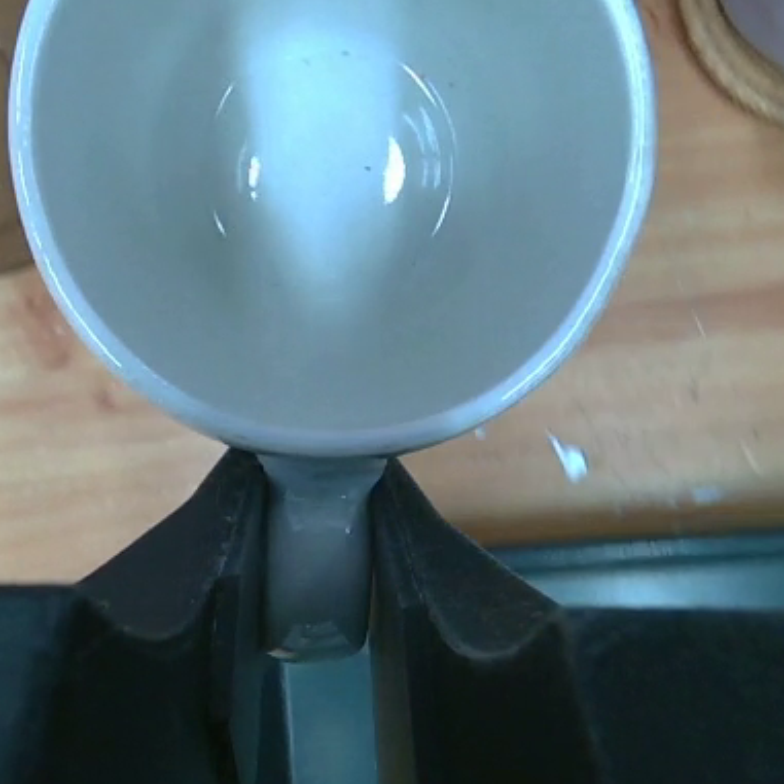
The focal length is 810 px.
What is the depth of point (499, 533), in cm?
24.4
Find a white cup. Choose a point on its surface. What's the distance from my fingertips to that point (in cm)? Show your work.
Where the fingertips would meet: at (321, 465), depth ≈ 14.9 cm
White cup: at (334, 105), depth ≈ 13.0 cm
Forward = object depth - fingertip depth = 13.0 - 14.9 = -1.9 cm
Right of the fingertips ≈ 0.2 cm
Down from the fingertips ≈ -6.0 cm
Straight-line distance = √(forward² + right² + down²) = √((-1.9)² + 0.2² + (-6.0)²) = 6.3 cm
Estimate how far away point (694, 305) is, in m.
0.238
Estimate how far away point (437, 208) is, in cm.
13.2
